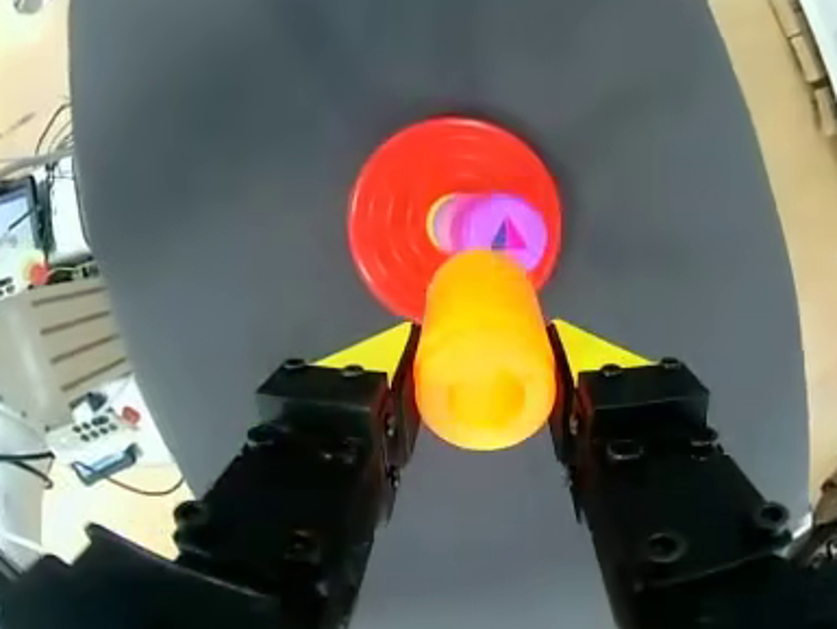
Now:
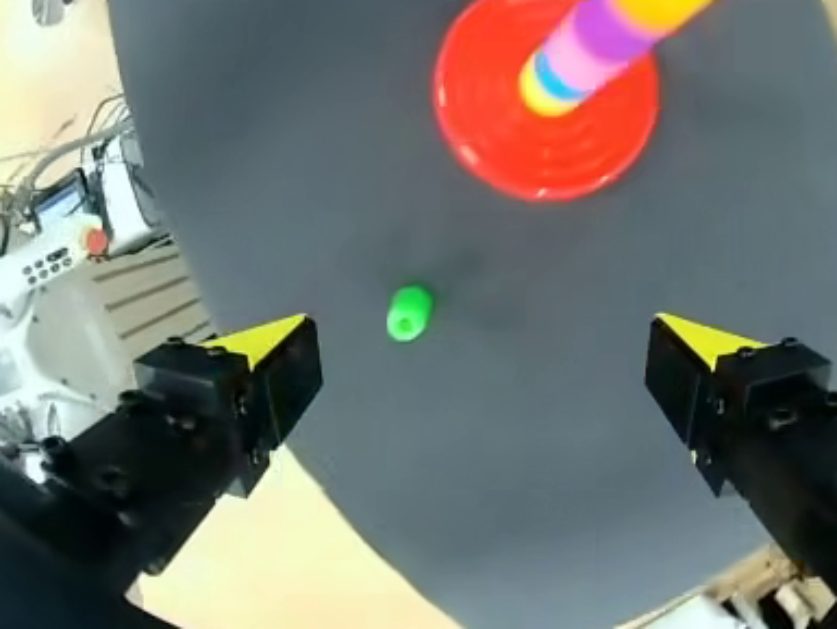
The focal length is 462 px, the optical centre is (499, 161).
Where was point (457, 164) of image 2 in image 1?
[359, 279]
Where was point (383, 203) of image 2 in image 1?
[293, 304]
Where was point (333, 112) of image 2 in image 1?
[256, 212]
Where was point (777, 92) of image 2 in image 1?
[690, 237]
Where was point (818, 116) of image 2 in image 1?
[731, 260]
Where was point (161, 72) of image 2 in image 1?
[108, 135]
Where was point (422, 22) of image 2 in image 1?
[347, 139]
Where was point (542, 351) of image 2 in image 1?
[426, 452]
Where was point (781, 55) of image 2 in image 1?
[702, 200]
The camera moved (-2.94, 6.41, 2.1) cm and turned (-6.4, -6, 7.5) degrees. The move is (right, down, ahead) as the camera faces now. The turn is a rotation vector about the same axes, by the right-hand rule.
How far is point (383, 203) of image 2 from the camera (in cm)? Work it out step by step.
In image 1: (293, 304)
Lens distortion: too large to triangulate
Estimated depth: about 34.1 cm
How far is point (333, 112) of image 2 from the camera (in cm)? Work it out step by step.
In image 1: (256, 212)
Lens distortion: too large to triangulate
Estimated depth: about 34.0 cm
